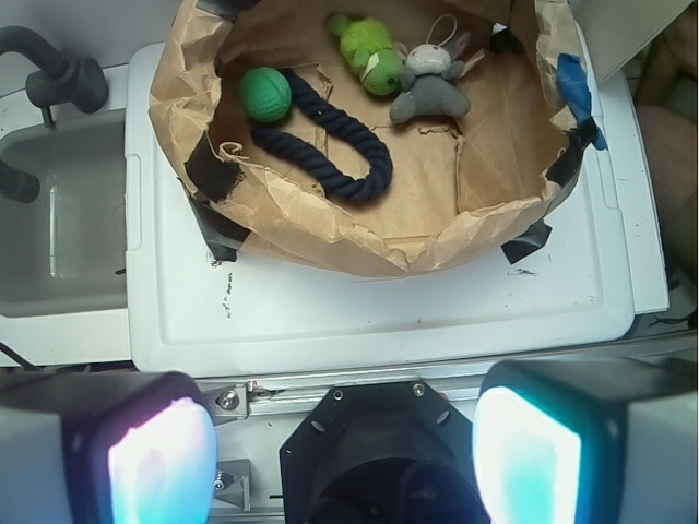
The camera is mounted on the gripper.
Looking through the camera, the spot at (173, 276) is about 29.8 cm away.
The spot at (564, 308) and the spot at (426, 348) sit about 11.6 cm from each other.
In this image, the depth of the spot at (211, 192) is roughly 18.0 cm.
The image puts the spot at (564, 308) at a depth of 28.1 cm.
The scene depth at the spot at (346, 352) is 28.6 cm.
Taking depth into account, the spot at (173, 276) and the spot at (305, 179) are 13.6 cm apart.
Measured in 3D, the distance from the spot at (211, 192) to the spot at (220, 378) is 17.0 cm.
